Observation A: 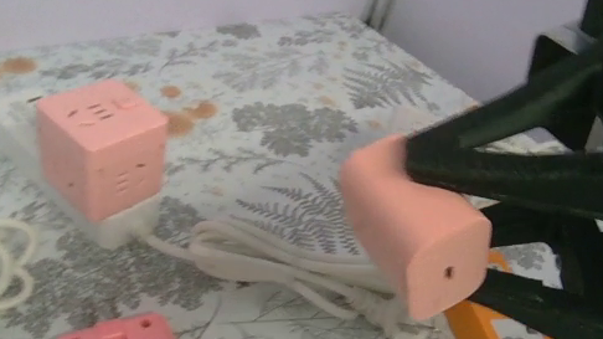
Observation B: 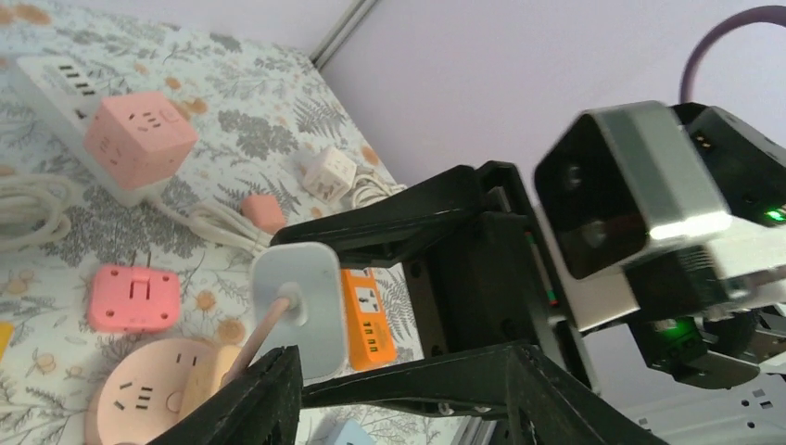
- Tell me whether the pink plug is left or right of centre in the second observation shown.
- Left.
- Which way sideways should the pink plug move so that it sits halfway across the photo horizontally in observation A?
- Left.
